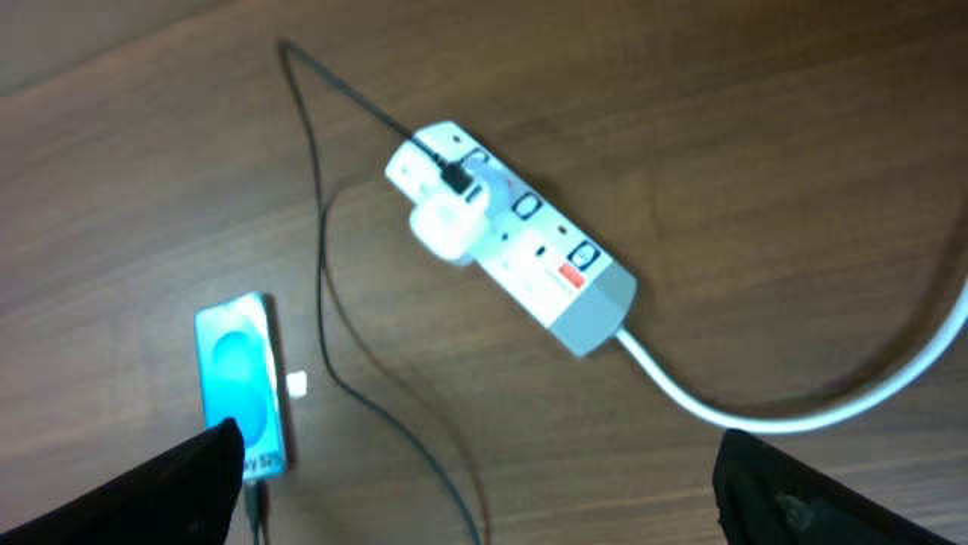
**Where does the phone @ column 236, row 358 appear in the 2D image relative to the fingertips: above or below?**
Above.

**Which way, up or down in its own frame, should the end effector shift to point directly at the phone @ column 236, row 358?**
Down.

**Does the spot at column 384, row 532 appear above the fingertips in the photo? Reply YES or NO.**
NO.

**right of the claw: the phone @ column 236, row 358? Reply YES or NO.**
NO.

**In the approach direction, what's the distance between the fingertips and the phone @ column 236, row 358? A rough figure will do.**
0.26 meters.

